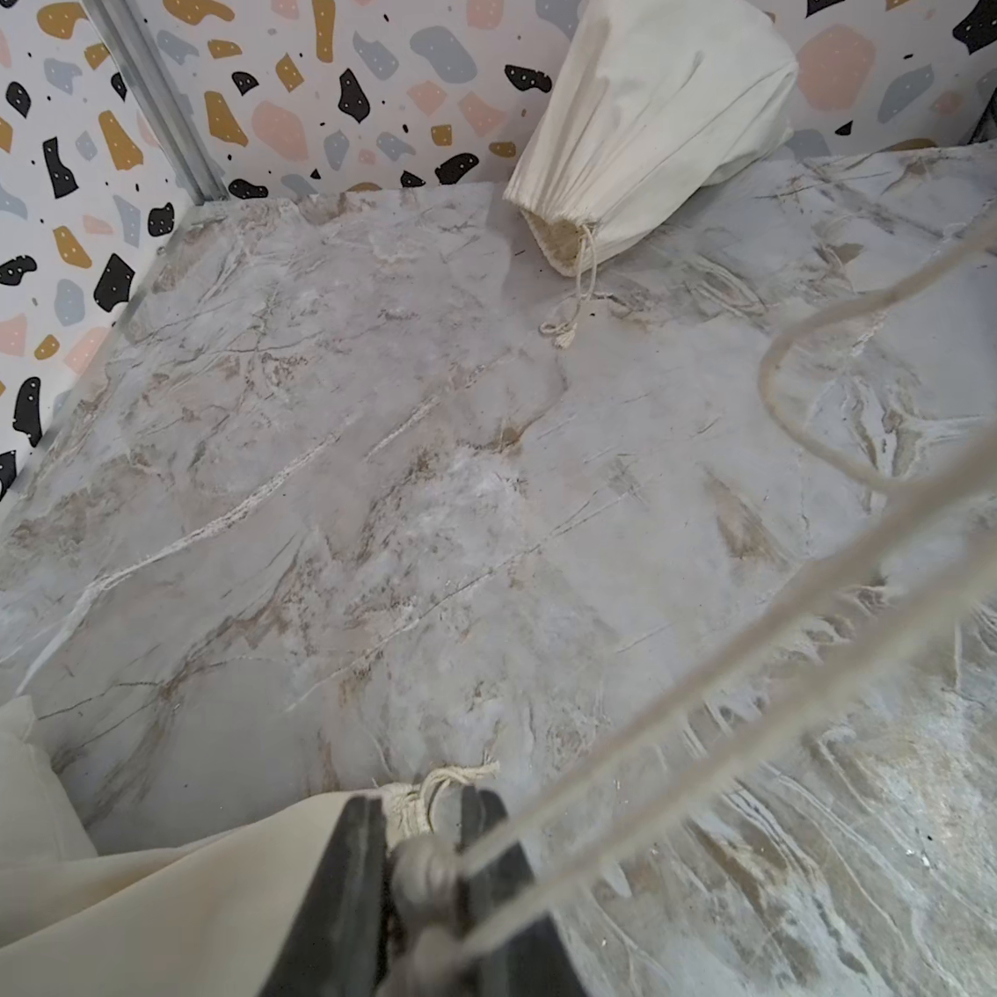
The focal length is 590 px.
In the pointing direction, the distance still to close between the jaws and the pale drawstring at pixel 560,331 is 345 millimeters.
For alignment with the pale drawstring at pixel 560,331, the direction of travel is right.
